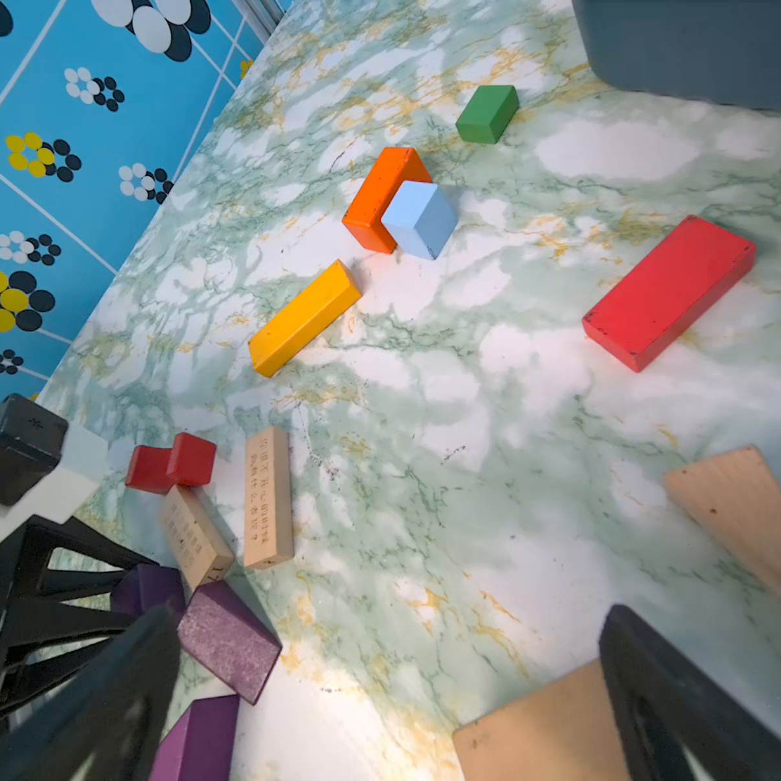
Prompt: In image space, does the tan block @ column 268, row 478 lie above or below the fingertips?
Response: Above

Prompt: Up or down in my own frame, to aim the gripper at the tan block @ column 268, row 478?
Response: Down

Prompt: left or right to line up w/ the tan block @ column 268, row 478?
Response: Left

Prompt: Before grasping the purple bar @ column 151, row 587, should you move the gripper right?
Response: No

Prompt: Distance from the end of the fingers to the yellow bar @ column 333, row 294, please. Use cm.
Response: Roughly 22.2 cm

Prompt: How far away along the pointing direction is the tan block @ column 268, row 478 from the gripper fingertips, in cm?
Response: Roughly 14.2 cm

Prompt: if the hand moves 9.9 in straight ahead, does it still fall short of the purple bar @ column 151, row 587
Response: No

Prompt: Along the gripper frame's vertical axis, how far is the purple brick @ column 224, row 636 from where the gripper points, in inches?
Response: 4.9 in down

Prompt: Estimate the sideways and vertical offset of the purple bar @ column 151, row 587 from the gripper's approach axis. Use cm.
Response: 14.0 cm left, 13.7 cm down

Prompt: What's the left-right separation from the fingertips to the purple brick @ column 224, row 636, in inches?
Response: 3.2 in left

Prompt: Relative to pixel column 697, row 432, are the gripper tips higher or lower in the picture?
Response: Lower

